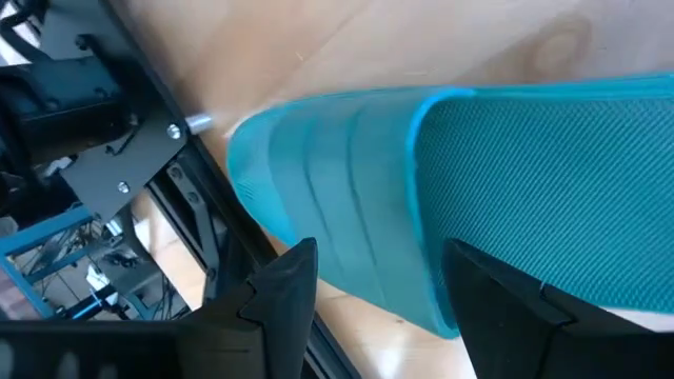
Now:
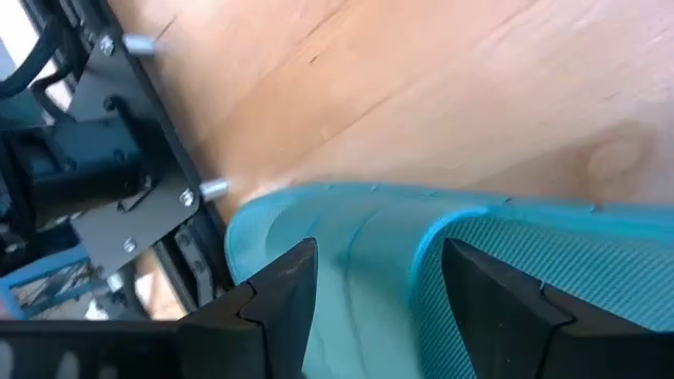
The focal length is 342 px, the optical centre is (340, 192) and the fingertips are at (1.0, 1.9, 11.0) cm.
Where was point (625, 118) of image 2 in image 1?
[564, 11]
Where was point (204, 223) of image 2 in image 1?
[193, 157]
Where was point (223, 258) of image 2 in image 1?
[222, 181]
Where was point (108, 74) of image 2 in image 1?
[76, 11]
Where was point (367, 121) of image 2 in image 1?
[339, 38]
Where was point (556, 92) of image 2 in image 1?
out of view
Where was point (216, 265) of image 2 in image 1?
[210, 196]
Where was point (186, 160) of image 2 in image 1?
[169, 96]
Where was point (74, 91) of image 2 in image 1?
[40, 32]
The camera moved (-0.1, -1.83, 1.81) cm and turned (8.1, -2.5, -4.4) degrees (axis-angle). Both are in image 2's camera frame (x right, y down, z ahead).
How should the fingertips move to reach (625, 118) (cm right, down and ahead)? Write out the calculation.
Same point in image 1: (564, 11)
Lens distortion: small
With the camera's turn undone = (564, 11) rotated by (-8.1, 2.5, 4.4) degrees = (583, 82)
Disparity in x = 583 - 625 = -42 px
Pixels from centre = 583 - 340 = 243 px
Depth = (focal length · move right - pixels from centre · move ahead) / disparity = (342 · (-0.1) - 243 · 1.81) / (-42) = (-34.2 - 439.83) / (-42) = -474.03 / (-42) = 11.3 cm
Right of the camera ≈ 9.6 cm
Down from the camera ≈ -2.5 cm
From the fingertips = (right, down, depth) - fingertips = (9.6, -2.5, 11.3) - (1.0, 1.9, 11.0) = (8.6, -4.4, 0.3) cm
Between the fingers? no
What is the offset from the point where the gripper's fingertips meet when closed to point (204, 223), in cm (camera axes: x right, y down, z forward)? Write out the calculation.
Same point in image 1: (193, 157)
Lens distortion: small
With the camera's turn undone = (193, 157) rotated by (-8.1, 2.5, 4.4) degrees = (212, 195)
Disparity in y = 195 - 223 = -28 px
Pixels from centre = 195 - 192 = 3 px
Depth = (focal length · move down - pixels from centre · move ahead) / disparity = (342 · (-1.83) - 3 · 1.81) / (-28) = (-625.86 - 5.43) / (-28) = -631.29 / (-28) = 22.5 cm
Right of the camera = (x - centre x) · depth / focal length = (204 - 340) · 22.5 / 342 = -8.9 cm
Down from the camera = (y - centre y) · depth / focal length = (223 - 192) · 22.5 / 342 = 2.0 cm
From the fingertips = (right, down, depth) - fingertips = (-8.9, 2.0, 22.5) - (1.0, 1.9, 11.0) = (-9.9, 0.1, 11.5) cm
Between the fingers? no
